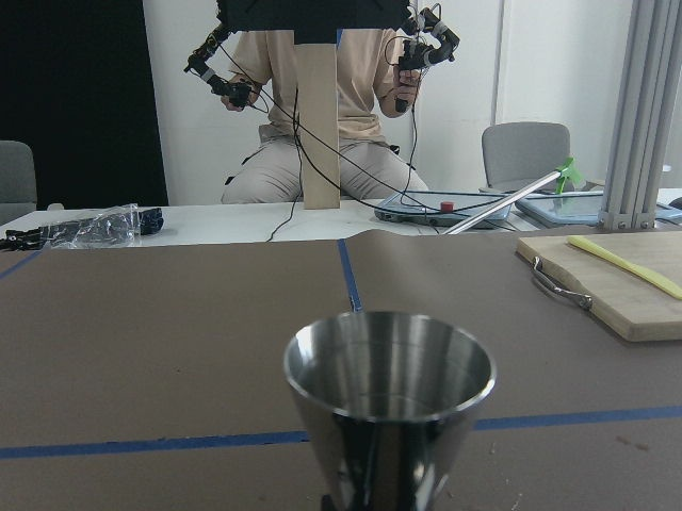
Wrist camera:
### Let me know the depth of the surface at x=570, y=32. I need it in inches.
Around 97.1 in.

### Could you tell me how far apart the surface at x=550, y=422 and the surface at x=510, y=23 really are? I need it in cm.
Around 255.1 cm.

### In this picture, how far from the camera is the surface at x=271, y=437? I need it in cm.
Around 30.3 cm.

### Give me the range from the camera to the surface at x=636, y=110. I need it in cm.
Around 61.4 cm.

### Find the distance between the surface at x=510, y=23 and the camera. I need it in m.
Around 2.420 m.

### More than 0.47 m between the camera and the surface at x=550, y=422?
No.

